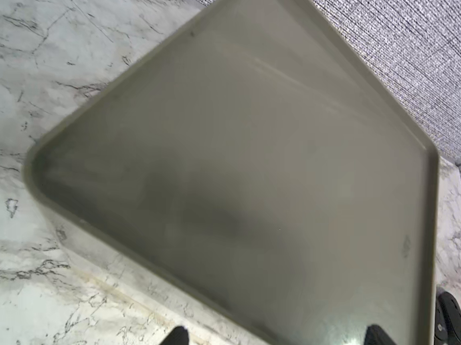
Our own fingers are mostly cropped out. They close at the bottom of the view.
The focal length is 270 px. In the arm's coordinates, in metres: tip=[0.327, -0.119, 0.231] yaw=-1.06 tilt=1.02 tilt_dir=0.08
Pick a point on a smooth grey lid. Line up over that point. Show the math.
Smooth grey lid: pixel (246, 160)
Where the gripper would land: (252, 333)
Offset right in the picture ≈ -0.008 m
Offset up in the picture ≈ 0.066 m
Picture right, in the arm's axes = (cos(yaw), sin(yaw)) = (cos(-1.06), sin(-1.06)) = (0.489, -0.872)
Picture up, in the arm's axes = (-sin(yaw), cos(yaw)) = (0.872, 0.489)
Move = offset right × picture right + offset up × picture up = -0.008 × (0.489, -0.872) + 0.066 × (0.872, 0.489) = (0.054, 0.039) m
Goal = tip + move = (0.327, -0.119) + (0.054, 0.039) = (0.381, -0.080) m
Distance to move = √(0.054² + 0.039²) = 0.067 m
Lined up already (within 0.02 m)? 0.067 ≥ 0.02, so no
